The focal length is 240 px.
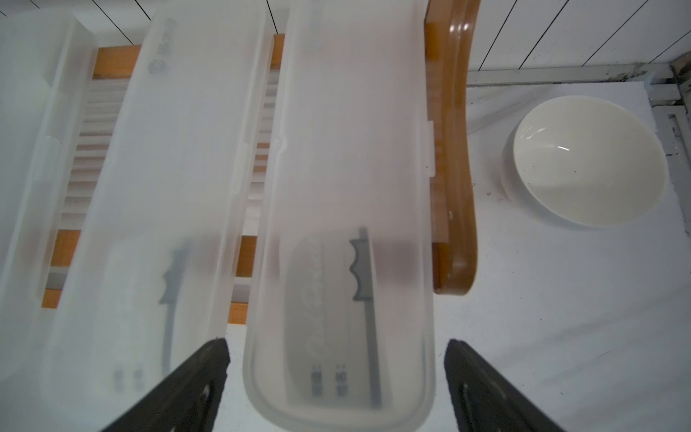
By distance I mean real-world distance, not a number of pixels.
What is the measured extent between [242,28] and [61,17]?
0.12 meters

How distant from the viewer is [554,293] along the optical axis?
24.4 centimetres

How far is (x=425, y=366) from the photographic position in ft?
0.28

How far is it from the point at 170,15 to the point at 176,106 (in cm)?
6.0

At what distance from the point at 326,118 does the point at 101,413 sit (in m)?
0.14

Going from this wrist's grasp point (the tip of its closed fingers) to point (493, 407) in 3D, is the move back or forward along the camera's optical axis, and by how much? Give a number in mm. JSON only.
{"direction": "back", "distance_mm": 25}

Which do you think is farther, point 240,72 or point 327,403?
point 240,72

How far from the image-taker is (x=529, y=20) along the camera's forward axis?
0.27 metres

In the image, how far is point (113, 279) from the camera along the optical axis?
0.344ft

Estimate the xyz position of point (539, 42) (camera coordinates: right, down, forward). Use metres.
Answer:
(0.242, -0.194, 0.290)

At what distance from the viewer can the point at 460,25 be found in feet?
0.38

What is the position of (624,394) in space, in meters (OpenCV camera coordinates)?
(0.259, 0.150, 0.218)

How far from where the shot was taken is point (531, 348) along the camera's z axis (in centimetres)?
23.4

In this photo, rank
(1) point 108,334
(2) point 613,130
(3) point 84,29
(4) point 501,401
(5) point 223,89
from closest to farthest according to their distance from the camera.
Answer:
1. (4) point 501,401
2. (1) point 108,334
3. (5) point 223,89
4. (3) point 84,29
5. (2) point 613,130

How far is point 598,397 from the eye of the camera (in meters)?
0.22

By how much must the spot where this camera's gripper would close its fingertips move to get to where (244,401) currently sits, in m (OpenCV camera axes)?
(-0.095, 0.124, 0.149)

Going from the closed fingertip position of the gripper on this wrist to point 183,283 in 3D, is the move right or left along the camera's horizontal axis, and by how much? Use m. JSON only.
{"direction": "left", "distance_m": 0.065}

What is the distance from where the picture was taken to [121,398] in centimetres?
9.1

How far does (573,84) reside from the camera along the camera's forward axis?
29.8cm

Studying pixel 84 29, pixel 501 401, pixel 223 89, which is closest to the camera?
pixel 501 401

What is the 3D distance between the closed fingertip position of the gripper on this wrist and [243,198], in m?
0.08

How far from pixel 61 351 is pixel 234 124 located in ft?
0.38

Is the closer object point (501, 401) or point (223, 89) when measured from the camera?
point (501, 401)

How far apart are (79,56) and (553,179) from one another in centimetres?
41.4

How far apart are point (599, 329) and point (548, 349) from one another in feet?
0.17

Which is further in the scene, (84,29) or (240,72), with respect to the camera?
(84,29)

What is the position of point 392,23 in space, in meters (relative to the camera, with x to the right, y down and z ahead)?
(0.030, -0.098, 0.133)
